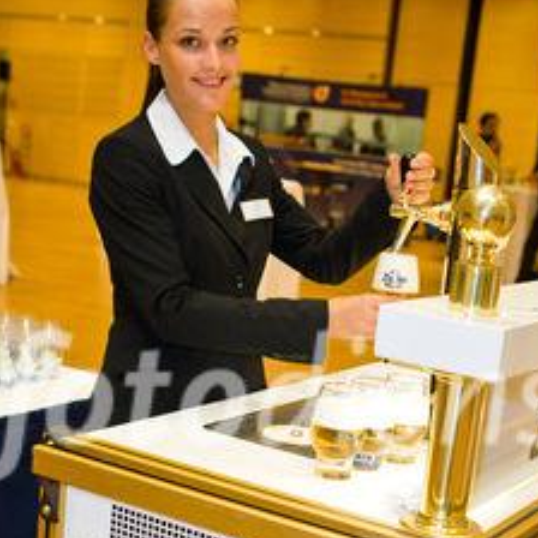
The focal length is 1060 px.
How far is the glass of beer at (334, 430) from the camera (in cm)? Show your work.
Edge pixels: (346, 383), (325, 477)
Real span ~ 12.6 cm
Span in the image = sqrt((346 - 325)**2 + (477 - 383)**2) = 96 px
Depth = focal length * real span / span in the image = 1060 * 12.6 / 96 = 139.1 cm
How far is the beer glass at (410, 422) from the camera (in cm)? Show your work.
Edge pixels: (410, 370), (406, 463)
Real span ~ 13.6 cm
Span in the image = sqrt((410 - 406)**2 + (463 - 370)**2) = 93 px
Depth = focal length * real span / span in the image = 1060 * 13.6 / 93 = 155.0 cm
